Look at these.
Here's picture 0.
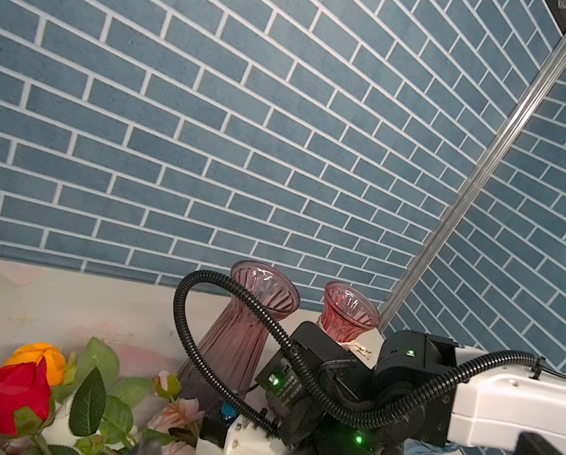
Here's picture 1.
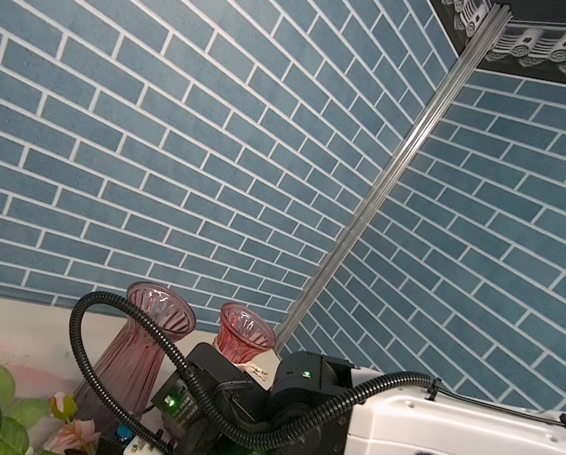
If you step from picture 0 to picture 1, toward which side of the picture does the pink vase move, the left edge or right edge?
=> left edge
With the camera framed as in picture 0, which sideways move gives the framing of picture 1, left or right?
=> right
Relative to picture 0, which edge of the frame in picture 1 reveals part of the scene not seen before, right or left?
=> right
